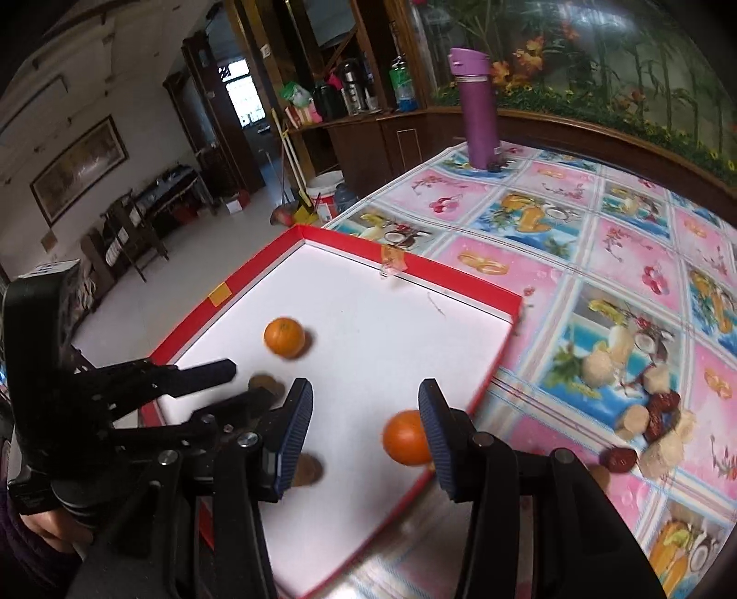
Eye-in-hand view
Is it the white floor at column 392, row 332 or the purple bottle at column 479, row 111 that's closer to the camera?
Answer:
the white floor
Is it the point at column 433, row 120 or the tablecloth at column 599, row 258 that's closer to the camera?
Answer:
the tablecloth at column 599, row 258
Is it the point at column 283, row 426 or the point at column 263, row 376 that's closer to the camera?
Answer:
the point at column 283, row 426
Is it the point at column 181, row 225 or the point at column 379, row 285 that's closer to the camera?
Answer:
the point at column 379, row 285
